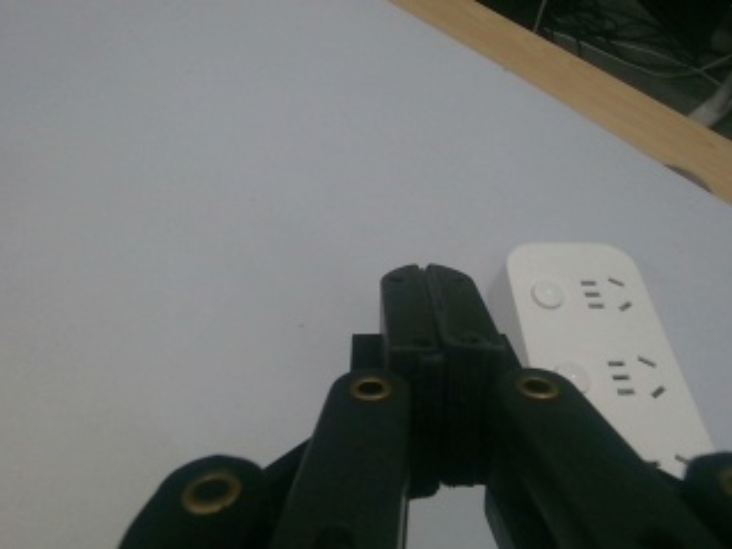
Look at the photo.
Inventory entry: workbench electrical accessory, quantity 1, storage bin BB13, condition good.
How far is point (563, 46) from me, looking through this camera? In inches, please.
about 63.6 inches
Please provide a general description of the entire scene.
A black gripper with brass-coloured rings at its joints extends over a plain, pale surface with a wood-coloured edge. A white power strip lies to the right of the gripper. Tangled cables are visible in the dark area beyond the edge at the upper right.
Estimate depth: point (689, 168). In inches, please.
about 14.2 inches
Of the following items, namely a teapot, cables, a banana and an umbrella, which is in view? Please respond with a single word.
Cables
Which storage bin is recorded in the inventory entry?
Storage bin BB13
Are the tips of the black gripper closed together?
Yes, they are closed together.
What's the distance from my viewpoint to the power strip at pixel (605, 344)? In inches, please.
about 8.6 inches
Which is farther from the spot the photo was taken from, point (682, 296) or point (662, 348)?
point (682, 296)
